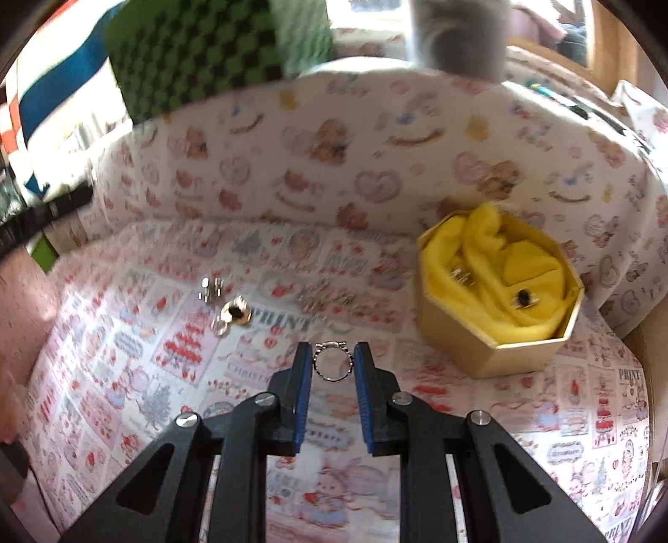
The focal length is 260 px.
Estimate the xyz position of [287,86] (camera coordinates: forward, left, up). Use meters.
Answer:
(0.146, 0.032, 0.130)

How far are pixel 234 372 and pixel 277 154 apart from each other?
0.17 meters

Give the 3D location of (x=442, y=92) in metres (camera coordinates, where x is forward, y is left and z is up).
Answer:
(0.124, -0.068, 0.113)

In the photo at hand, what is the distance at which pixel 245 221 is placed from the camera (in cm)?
25.7

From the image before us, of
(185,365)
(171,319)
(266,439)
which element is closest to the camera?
(266,439)

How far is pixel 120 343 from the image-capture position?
6.52 inches

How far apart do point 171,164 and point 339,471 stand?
0.30 meters

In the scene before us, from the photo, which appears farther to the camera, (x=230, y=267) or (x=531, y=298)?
(x=230, y=267)

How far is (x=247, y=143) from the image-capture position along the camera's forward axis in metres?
0.19

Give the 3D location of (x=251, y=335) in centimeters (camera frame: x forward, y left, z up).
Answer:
(17.2, 5.8, -4.4)

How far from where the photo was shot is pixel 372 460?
0.359 ft

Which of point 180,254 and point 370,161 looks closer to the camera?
point 370,161

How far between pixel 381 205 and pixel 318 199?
5.5cm

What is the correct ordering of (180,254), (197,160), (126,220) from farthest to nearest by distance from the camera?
(126,220)
(180,254)
(197,160)

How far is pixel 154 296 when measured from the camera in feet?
0.65

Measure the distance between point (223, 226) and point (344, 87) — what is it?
0.608 ft

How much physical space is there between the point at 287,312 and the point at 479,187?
0.17 m

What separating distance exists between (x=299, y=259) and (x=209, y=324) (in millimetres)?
91

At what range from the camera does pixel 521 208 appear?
0.16 meters

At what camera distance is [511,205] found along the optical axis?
16.5 centimetres

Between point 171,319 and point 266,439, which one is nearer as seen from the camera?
point 266,439

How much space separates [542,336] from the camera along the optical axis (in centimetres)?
11.0

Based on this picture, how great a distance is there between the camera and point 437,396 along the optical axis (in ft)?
0.43
